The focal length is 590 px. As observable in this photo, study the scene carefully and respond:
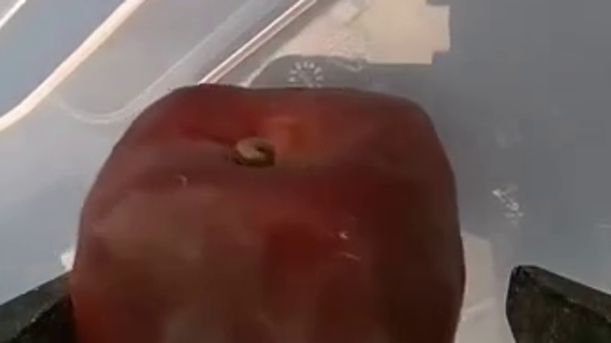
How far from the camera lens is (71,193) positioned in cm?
14.7

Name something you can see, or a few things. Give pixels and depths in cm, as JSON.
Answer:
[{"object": "dark red fruit", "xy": [267, 311], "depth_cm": 7.9}]

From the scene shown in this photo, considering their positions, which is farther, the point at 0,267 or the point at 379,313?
the point at 0,267

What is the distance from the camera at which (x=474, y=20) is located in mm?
110

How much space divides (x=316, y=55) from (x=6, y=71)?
0.263 feet

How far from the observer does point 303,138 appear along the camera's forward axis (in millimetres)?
92

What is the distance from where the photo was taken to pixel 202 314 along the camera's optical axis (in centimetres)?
8.0

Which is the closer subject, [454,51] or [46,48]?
[454,51]

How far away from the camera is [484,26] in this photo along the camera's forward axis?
0.361 feet

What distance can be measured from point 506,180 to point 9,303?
0.299 ft

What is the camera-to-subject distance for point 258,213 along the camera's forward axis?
0.080 meters

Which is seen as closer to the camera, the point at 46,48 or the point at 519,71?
the point at 519,71

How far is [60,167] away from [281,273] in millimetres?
91

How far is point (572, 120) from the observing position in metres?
0.111

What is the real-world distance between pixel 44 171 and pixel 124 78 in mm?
36

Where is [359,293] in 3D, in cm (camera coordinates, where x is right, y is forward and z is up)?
(0.7, 8.1, -1.7)

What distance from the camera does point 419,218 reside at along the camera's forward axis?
9.0 centimetres

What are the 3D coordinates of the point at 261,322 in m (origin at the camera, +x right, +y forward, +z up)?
(-0.006, 0.079, -0.021)
